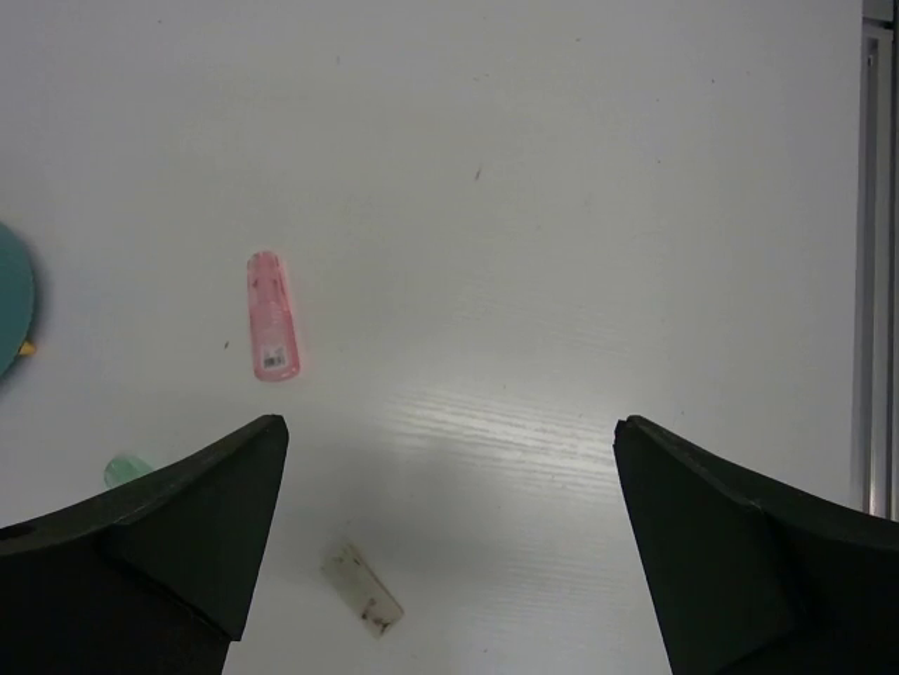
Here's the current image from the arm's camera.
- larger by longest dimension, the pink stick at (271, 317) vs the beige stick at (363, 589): the pink stick
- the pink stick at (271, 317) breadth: 2.7 centimeters
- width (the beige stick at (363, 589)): 2.5 centimeters
